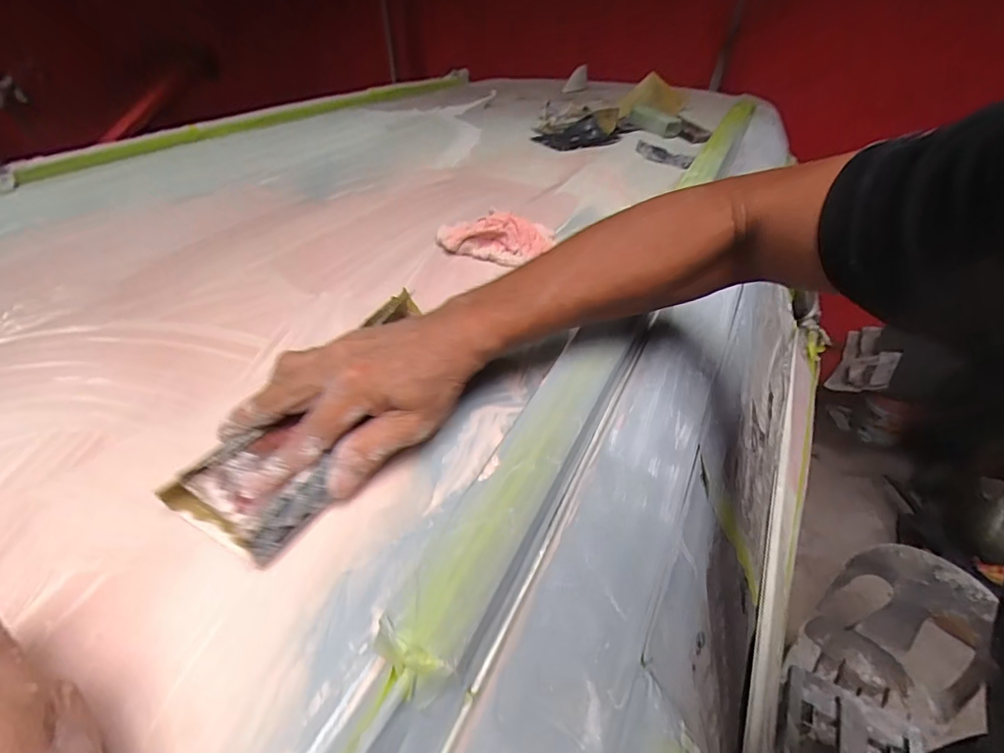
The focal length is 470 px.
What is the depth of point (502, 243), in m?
0.503
